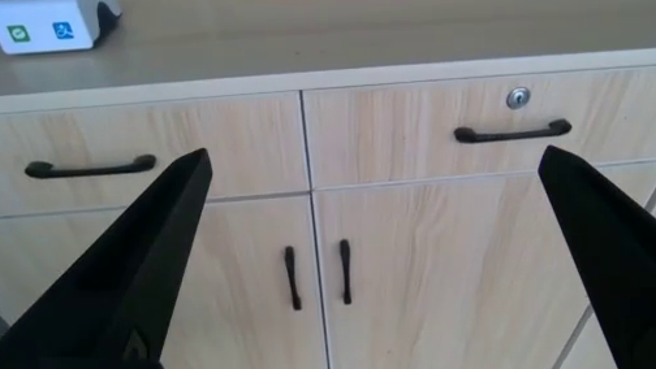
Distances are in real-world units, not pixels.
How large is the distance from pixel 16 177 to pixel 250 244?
0.271 m

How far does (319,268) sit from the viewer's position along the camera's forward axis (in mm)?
622

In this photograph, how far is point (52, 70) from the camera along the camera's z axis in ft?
1.479

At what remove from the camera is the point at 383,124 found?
0.465 m

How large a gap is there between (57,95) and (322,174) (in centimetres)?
27.6

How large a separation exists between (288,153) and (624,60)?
0.378 metres

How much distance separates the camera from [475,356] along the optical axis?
2.797 feet

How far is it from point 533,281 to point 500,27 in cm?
42.7

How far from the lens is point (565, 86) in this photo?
456 mm

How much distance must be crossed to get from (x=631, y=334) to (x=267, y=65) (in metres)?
0.400

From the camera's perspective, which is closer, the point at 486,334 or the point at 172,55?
the point at 172,55

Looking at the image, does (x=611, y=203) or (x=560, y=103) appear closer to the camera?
(x=611, y=203)

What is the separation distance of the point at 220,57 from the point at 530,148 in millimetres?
374

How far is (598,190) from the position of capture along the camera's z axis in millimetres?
98

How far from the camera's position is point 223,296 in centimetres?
65.0

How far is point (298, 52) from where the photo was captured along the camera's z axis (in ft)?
1.487

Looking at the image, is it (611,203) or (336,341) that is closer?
(611,203)

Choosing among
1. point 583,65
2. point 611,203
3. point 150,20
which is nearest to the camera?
point 611,203

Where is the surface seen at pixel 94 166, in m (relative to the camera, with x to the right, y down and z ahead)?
(-0.253, -0.019, 0.475)

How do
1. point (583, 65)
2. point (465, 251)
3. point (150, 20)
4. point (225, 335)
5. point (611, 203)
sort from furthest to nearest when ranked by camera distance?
point (225, 335) → point (465, 251) → point (150, 20) → point (583, 65) → point (611, 203)

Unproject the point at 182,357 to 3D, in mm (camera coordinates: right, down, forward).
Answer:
(-254, 306, 766)

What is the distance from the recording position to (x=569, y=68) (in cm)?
44.1

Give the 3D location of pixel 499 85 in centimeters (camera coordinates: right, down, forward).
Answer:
(18.2, -10.6, 44.5)
